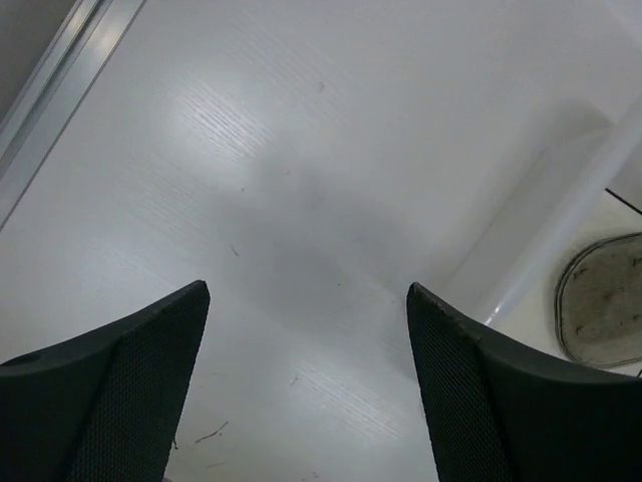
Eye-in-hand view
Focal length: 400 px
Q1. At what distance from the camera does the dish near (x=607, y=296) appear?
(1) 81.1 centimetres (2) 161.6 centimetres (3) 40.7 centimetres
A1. (3) 40.7 centimetres

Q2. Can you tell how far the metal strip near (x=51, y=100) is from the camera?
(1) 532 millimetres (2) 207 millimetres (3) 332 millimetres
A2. (3) 332 millimetres

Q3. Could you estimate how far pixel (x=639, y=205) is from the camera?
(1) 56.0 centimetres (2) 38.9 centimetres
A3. (2) 38.9 centimetres

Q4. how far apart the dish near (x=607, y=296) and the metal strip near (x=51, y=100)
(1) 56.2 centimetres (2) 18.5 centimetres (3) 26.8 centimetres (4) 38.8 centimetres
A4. (1) 56.2 centimetres

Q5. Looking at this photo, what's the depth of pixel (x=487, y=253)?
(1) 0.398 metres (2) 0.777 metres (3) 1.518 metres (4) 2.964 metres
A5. (1) 0.398 metres

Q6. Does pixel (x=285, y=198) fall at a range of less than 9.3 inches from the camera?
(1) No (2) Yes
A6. (1) No

